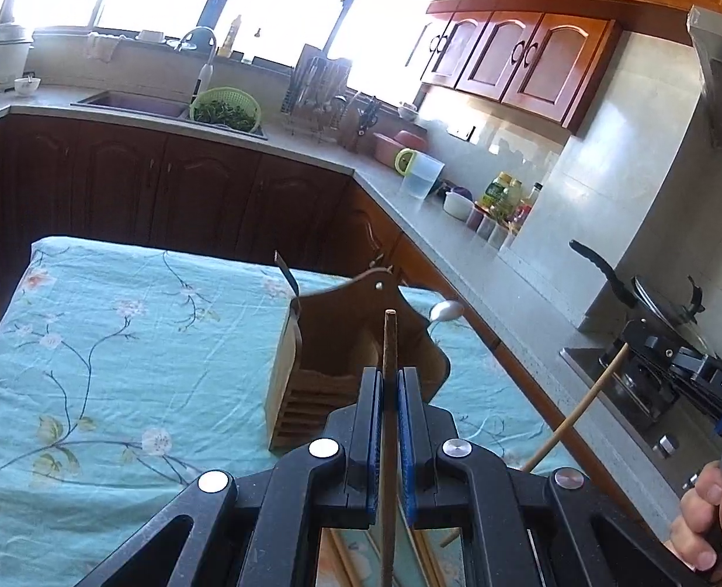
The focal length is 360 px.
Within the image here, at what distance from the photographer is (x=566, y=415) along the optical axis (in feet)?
1.667

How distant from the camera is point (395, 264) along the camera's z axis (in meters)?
1.025

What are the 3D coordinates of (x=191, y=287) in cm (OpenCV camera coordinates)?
(-24.4, -0.7, 47.5)

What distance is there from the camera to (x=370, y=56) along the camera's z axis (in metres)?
1.696

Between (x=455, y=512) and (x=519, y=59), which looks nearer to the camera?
(x=455, y=512)

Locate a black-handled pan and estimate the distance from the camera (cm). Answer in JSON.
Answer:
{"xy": [648, 297], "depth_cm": 54.9}

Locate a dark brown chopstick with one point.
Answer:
[389,448]

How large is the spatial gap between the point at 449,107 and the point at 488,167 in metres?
0.550

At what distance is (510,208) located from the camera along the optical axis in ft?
4.120

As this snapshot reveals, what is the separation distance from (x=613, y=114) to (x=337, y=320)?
978 mm

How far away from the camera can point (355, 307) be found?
32.7cm

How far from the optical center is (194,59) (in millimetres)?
1259

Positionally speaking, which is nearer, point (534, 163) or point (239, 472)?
point (239, 472)

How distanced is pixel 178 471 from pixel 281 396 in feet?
0.407

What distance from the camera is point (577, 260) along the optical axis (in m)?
0.840

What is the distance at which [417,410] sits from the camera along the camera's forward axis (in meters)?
0.093

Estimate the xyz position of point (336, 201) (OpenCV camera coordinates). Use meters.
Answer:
(-0.098, -0.363, 1.389)

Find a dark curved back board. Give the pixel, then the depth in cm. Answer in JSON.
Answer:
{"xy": [326, 349], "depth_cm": 32.9}

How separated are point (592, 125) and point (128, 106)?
1733 millimetres

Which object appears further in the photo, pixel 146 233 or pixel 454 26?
pixel 454 26
